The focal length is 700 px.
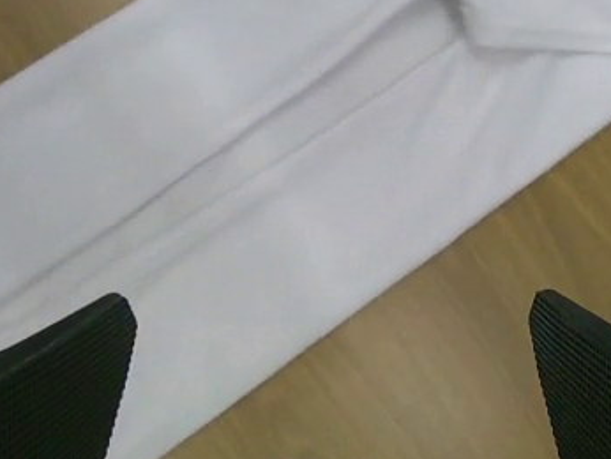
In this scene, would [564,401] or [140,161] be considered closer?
[564,401]

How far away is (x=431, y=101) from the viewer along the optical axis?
41.8cm

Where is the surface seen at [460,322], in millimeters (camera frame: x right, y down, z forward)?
(93, 55, 414)

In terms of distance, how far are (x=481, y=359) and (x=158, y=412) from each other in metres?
0.191

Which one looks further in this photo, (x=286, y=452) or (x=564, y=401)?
(x=286, y=452)

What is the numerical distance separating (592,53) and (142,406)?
1.130 feet

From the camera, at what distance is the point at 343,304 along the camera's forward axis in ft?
1.351

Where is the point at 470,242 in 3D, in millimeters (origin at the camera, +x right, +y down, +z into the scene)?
(100, 8, 416)

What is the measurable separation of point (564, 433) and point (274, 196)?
300 millimetres

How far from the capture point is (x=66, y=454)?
0.120 metres

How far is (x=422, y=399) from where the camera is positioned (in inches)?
16.20

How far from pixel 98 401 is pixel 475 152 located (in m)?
0.327

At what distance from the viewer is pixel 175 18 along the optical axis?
41.3 cm

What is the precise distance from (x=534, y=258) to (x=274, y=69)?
0.193 metres

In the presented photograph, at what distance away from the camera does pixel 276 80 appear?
1.358 feet

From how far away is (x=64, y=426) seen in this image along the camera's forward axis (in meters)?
0.119

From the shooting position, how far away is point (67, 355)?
121 millimetres

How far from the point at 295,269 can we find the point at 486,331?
120 mm

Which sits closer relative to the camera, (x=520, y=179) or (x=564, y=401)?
(x=564, y=401)

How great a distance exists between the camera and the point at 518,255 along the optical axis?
1.366 ft

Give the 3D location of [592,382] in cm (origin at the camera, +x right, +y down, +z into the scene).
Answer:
(4.7, 2.5, 11.0)
